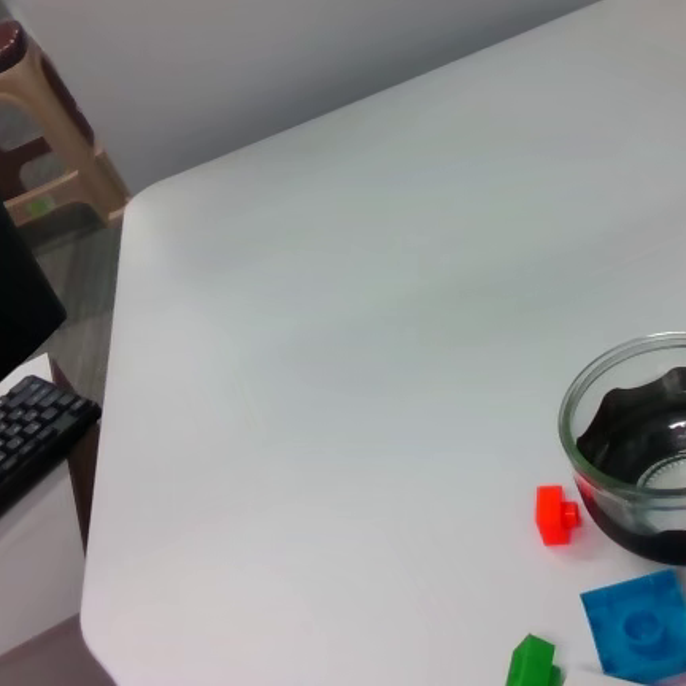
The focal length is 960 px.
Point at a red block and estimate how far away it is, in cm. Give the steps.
Pixel: (558, 512)
Edges: (558, 486), (558, 545)
Apparent size = 545 - 486 = 59 px
Actual size: about 2.1 cm
Depth = focal length * actual size / apparent size = 960 * 2.1 / 59 = 34.2 cm
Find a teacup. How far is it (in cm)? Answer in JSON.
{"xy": [680, 450], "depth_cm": 35.8}
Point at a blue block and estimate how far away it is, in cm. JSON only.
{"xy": [643, 621], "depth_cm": 30.5}
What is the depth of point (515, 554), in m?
0.352
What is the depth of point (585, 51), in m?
0.636
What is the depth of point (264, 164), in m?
0.670
